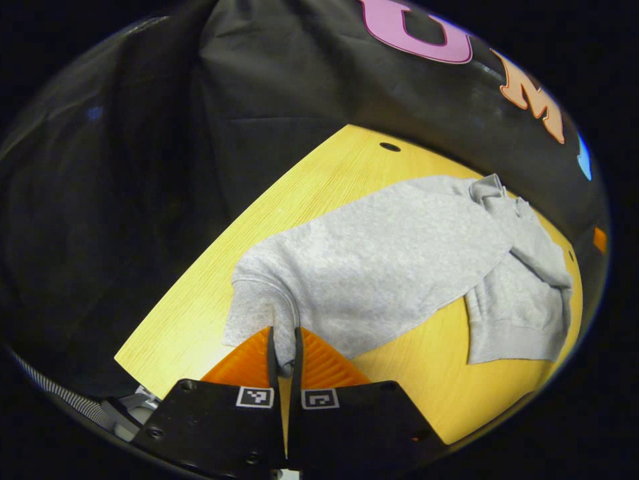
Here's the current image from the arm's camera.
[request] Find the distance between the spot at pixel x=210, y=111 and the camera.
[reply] About 0.409 m
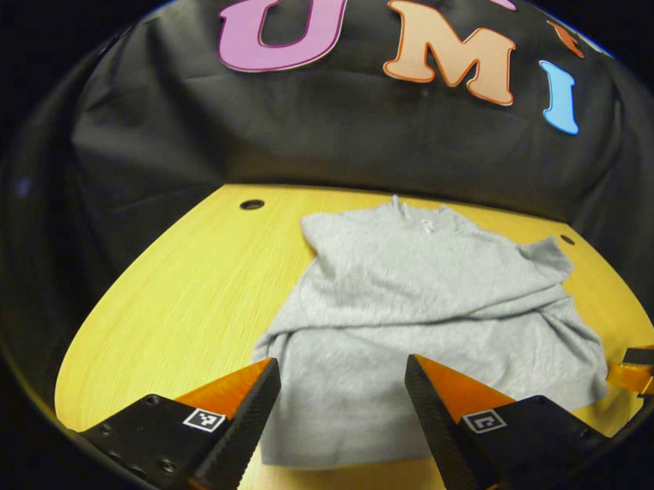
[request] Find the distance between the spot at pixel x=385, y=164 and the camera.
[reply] About 0.514 m
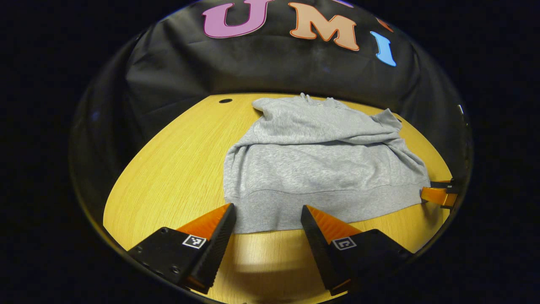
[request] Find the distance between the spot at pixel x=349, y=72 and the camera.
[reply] About 0.415 m
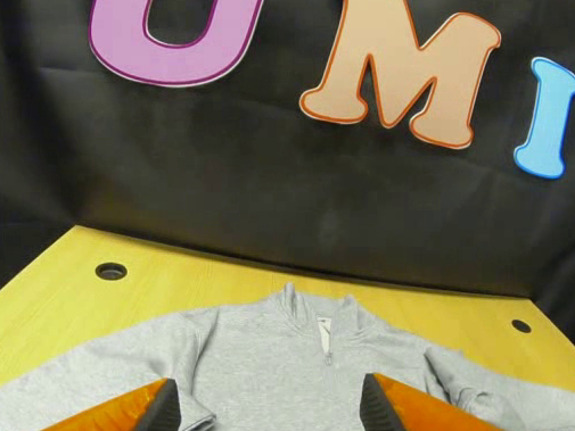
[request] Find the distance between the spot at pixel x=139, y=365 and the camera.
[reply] About 0.342 m
